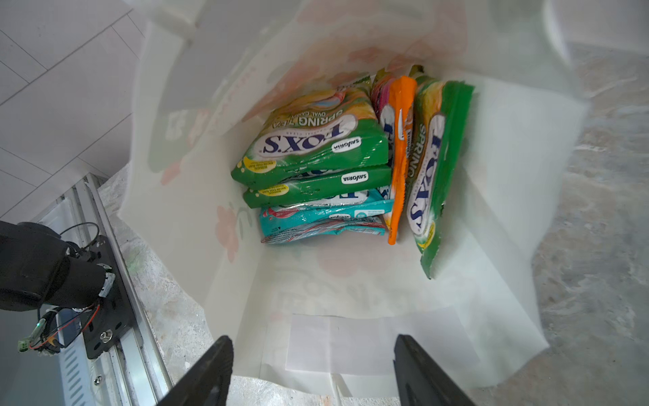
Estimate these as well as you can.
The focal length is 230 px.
Query: Tell me the distance between the camera and point <114, 344>.
Result: About 32.1 centimetres from the camera.
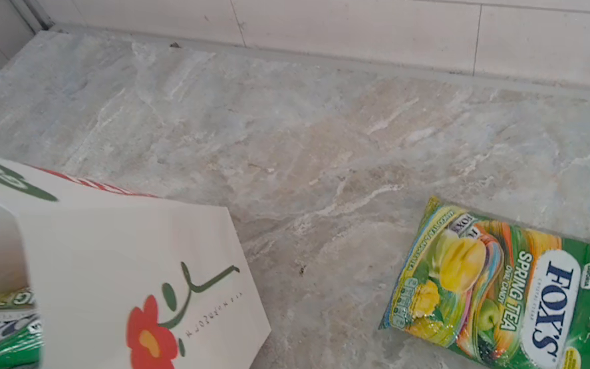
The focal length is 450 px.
Query: Tell me the distance between the camera and point <408, 12>.
Result: About 53.5 centimetres from the camera.
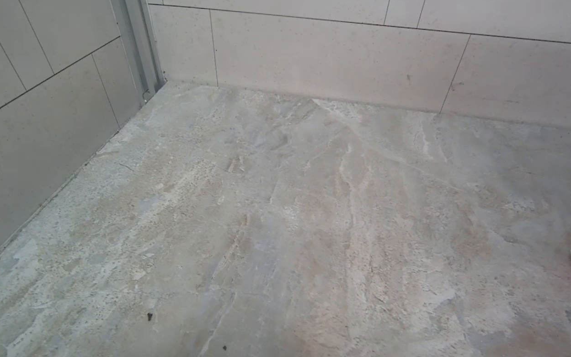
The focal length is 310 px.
Query: Tell me the distance between the camera and point <44, 330>.
Result: About 16.9 centimetres from the camera.
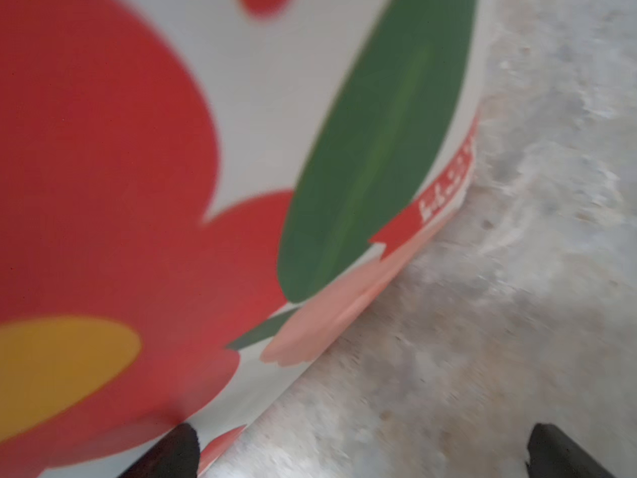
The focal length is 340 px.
Query: Tell me the distance between the camera and point <567, 271>.
Result: About 13.1 centimetres from the camera.
